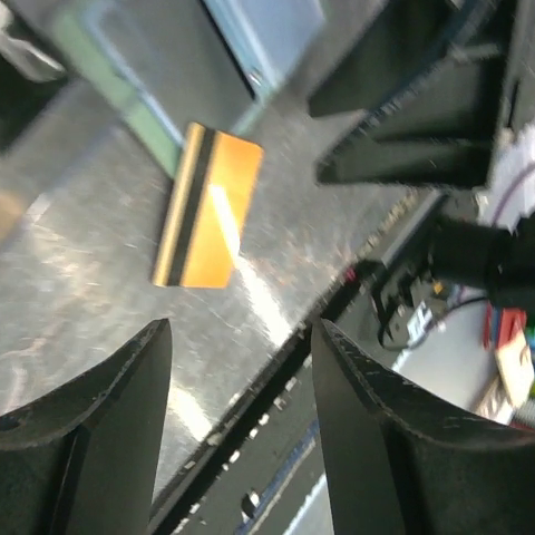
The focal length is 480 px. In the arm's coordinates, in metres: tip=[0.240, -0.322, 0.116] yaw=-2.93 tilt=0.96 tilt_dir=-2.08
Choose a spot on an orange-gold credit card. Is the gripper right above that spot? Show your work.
Orange-gold credit card: pixel (217, 169)
Where the gripper would land: (85, 272)
Error right in the image ≈ 0.074 m
Error up in the image ≈ 0.045 m
Image right, in the arm's axes = (cos(yaw), sin(yaw)) = (cos(-2.93), sin(-2.93)) = (-0.978, -0.210)
Image up, in the arm's axes = (-sin(yaw), cos(yaw)) = (0.210, -0.978)
Move = error right · image right + error up · image up = 0.074 · (-0.978, -0.210) + 0.045 · (0.210, -0.978) = (-0.063, -0.060) m
New position = tip + move = (0.240, -0.322) + (-0.063, -0.060) = (0.177, -0.382) m
Distance to move = √((-0.063)² + (-0.060)²) = 0.087 m
Lined up (within 0.02 m)? 0.087 ≥ 0.02, so no
